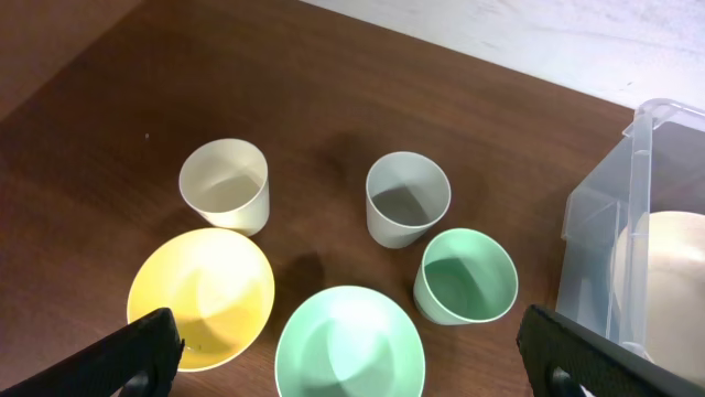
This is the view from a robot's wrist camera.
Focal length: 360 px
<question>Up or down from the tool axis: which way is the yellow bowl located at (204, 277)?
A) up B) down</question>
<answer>B</answer>
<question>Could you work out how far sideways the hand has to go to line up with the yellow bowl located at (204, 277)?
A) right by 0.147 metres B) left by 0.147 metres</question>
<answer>B</answer>
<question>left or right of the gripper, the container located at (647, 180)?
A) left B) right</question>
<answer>B</answer>
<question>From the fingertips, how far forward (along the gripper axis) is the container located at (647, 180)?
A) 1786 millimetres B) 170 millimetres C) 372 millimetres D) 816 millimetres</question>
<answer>B</answer>
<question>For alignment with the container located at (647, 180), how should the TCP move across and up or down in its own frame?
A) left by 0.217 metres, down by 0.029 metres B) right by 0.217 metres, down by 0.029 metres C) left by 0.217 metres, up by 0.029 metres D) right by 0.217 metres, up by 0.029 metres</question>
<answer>B</answer>
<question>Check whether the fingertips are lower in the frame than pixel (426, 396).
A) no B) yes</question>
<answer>A</answer>
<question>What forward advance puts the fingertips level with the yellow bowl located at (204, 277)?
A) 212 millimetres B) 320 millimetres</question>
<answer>A</answer>
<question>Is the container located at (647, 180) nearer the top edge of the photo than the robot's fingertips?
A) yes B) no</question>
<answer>A</answer>
